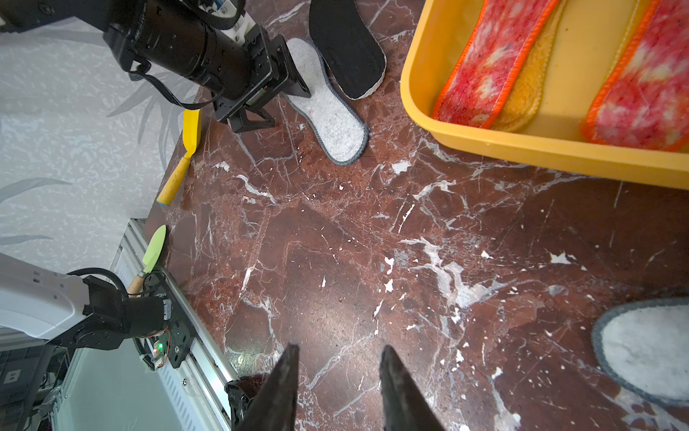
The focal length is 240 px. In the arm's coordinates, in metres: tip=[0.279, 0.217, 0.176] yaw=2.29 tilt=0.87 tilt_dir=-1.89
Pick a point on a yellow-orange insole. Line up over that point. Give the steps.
Yellow-orange insole: pixel (525, 96)
Spot straight below the gripper: (427, 313)
Error right in the picture ≈ 0.099 m
Error up in the picture ≈ 0.171 m
Picture right, in the arm's axes = (cos(yaw), sin(yaw)) = (cos(2.29), sin(2.29)) = (-0.659, 0.752)
Picture up, in the arm's axes = (-sin(yaw), cos(yaw)) = (-0.752, -0.659)
Move = error right × picture right + error up × picture up = 0.099 × (-0.659, 0.752) + 0.171 × (-0.752, -0.659) = (-0.194, -0.038) m
Target = tip + move = (0.279, 0.217) + (-0.194, -0.038) = (0.085, 0.179) m
Length of the move = √((-0.194)² + (-0.038)²) = 0.198 m
Lined up before the move (within 0.02 m)? 0.198 ≥ 0.02, so no
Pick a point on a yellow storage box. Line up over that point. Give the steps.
Yellow storage box: pixel (522, 152)
Spot straight below the gripper: (427, 313)
Error right in the picture ≈ 0.084 m
Error up in the picture ≈ 0.108 m
Picture right, in the arm's axes = (cos(yaw), sin(yaw)) = (cos(2.29), sin(2.29)) = (-0.659, 0.752)
Picture up, in the arm's axes = (-sin(yaw), cos(yaw)) = (-0.752, -0.659)
Move = error right × picture right + error up × picture up = 0.084 × (-0.659, 0.752) + 0.108 × (-0.752, -0.659) = (-0.137, -0.008) m
Target = tip + move = (0.279, 0.217) + (-0.137, -0.008) = (0.142, 0.209) m
Length of the move = √((-0.137)² + (-0.008)²) = 0.137 m
Lined up before the move (within 0.02 m)? 0.137 ≥ 0.02, so no
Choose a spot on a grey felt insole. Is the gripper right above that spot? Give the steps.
Grey felt insole: pixel (331, 120)
Spot straight below the gripper: (427, 313)
Error right in the picture ≈ -0.103 m
Error up in the picture ≈ 0.227 m
Picture right, in the arm's axes = (cos(yaw), sin(yaw)) = (cos(2.29), sin(2.29)) = (-0.659, 0.752)
Picture up, in the arm's axes = (-sin(yaw), cos(yaw)) = (-0.752, -0.659)
Move = error right × picture right + error up × picture up = -0.103 × (-0.659, 0.752) + 0.227 × (-0.752, -0.659) = (-0.103, -0.227) m
Target = tip + move = (0.279, 0.217) + (-0.103, -0.227) = (0.176, -0.010) m
Length of the move = √((-0.103)² + (-0.227)²) = 0.249 m
Lined up (within 0.02 m)? 0.249 ≥ 0.02, so no
